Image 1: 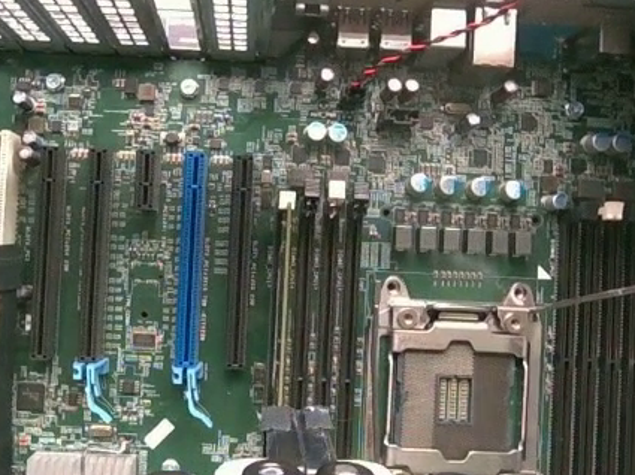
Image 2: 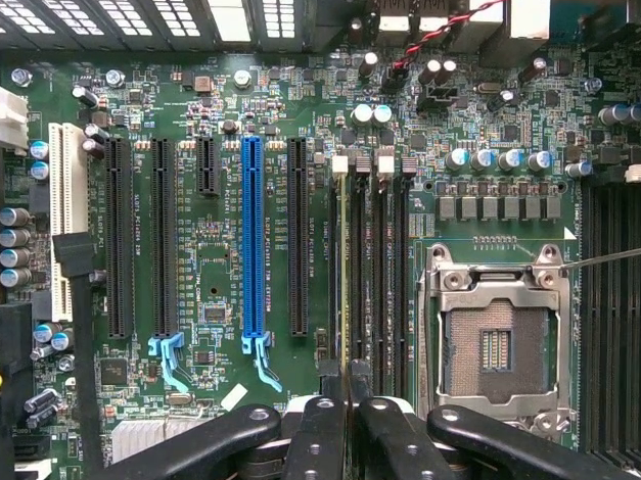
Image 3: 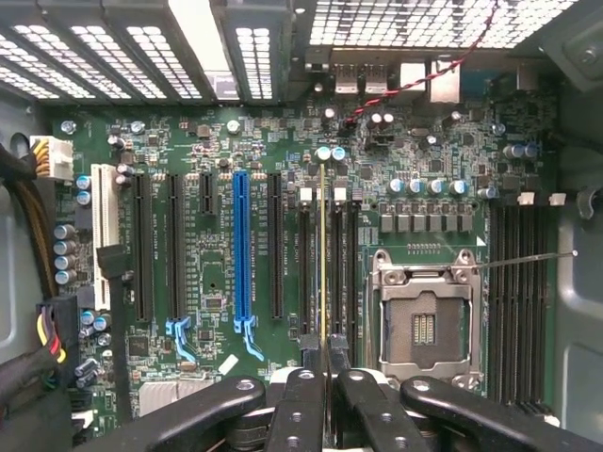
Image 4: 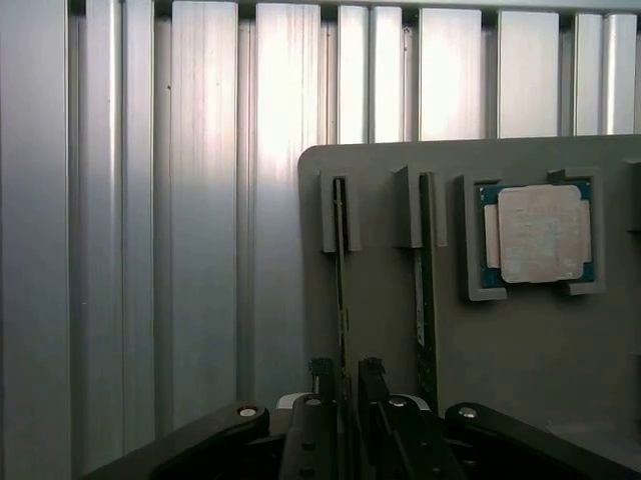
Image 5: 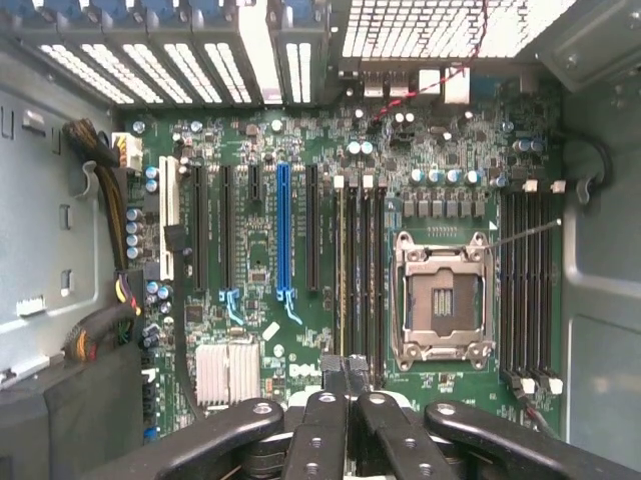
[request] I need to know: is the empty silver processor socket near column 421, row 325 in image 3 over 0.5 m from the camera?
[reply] No.
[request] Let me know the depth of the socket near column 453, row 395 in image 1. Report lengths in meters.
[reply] 0.265 m.
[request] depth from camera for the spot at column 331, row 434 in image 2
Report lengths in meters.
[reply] 0.090 m.
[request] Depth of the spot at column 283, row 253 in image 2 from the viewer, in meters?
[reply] 0.194 m.
